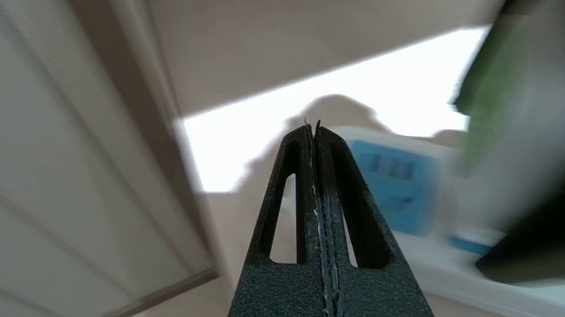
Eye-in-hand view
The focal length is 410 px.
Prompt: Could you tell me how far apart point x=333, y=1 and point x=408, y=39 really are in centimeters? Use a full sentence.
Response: Measured point to point, point x=333, y=1 and point x=408, y=39 are 5.7 centimetres apart.

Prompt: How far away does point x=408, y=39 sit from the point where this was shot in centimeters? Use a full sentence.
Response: The range from the camera to point x=408, y=39 is 24.2 centimetres.

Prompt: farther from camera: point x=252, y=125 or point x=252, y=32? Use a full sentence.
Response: Of point x=252, y=125 and point x=252, y=32, the camera is farther from point x=252, y=32.

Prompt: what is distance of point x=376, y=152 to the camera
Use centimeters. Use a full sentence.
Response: Judging by eye, point x=376, y=152 is 18.5 centimetres from the camera.

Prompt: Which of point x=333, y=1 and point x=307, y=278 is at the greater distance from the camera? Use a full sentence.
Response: Of point x=333, y=1 and point x=307, y=278, the more remote from the camera is point x=333, y=1.

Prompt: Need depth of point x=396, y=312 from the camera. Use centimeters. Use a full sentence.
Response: The camera's distance to point x=396, y=312 comes out to 7.3 centimetres.

